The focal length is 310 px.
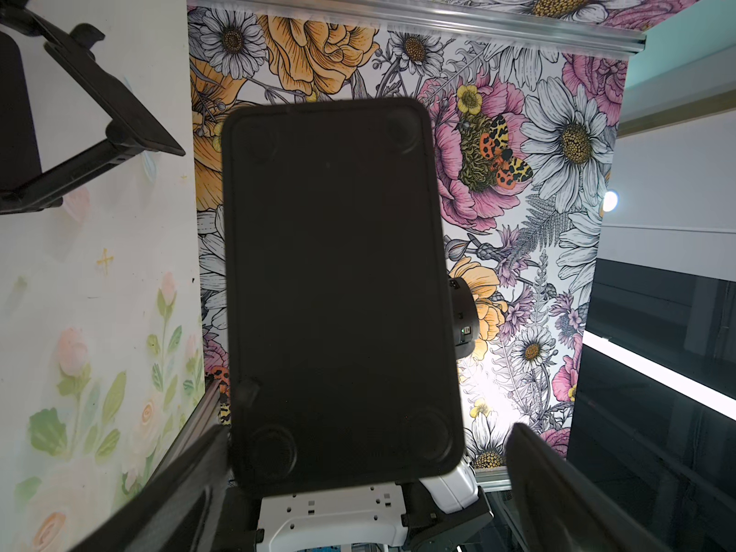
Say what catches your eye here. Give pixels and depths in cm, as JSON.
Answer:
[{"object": "unfolded stand", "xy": [108, 90], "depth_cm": 20.7}]

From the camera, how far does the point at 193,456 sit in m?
0.080

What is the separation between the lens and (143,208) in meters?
0.402

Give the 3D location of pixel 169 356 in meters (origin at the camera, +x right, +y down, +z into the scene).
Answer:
(-0.301, 0.114, 0.477)

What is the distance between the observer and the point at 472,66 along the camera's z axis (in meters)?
0.661

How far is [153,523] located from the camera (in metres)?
0.064

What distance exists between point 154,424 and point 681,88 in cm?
240.2

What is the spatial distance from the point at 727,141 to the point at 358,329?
214.6cm

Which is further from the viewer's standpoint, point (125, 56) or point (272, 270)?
point (125, 56)

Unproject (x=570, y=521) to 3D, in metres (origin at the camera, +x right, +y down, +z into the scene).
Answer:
(0.045, 0.051, 0.070)

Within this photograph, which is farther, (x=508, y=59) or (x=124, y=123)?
(x=508, y=59)

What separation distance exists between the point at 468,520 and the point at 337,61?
75.5cm

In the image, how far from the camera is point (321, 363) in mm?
93

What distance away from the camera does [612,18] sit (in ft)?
2.060

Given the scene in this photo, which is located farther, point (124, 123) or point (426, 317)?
point (124, 123)

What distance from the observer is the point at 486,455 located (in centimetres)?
87.3

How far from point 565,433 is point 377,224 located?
3.575 ft

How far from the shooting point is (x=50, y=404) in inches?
10.68
